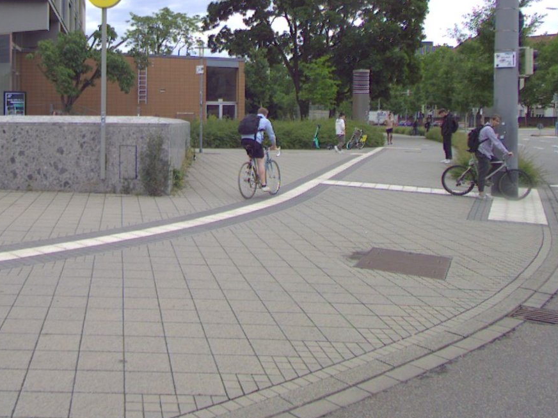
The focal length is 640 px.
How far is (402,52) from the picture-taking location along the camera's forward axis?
165 ft

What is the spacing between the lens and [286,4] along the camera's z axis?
168 feet

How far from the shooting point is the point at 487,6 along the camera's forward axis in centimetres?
2231

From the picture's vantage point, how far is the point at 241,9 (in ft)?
212

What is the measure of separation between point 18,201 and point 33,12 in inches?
984

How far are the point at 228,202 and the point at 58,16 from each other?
31654 mm

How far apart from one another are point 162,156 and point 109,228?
3827mm

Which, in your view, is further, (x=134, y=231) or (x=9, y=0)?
(x=9, y=0)

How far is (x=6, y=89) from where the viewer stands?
3450 centimetres

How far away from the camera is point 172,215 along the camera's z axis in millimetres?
9473

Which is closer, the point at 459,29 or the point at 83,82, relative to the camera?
the point at 459,29

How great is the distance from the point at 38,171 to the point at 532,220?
336 inches

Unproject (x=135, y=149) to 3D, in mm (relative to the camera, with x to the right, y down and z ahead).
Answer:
(-2641, -1029, 11624)

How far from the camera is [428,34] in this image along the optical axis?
5475 cm

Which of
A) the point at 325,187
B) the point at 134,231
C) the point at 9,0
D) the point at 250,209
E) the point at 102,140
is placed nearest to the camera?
the point at 134,231

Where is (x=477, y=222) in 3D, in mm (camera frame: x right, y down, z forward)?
(3014, 160, 10922)

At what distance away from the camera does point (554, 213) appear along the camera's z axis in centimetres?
1261

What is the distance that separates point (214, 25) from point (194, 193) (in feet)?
175

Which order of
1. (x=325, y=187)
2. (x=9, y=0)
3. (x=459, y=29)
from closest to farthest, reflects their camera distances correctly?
(x=325, y=187) → (x=459, y=29) → (x=9, y=0)

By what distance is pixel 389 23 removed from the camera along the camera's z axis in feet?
165

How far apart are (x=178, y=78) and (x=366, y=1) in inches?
782

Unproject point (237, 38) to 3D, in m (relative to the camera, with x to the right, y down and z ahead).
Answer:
(-3.59, -14.83, 56.93)

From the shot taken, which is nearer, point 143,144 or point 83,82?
point 143,144
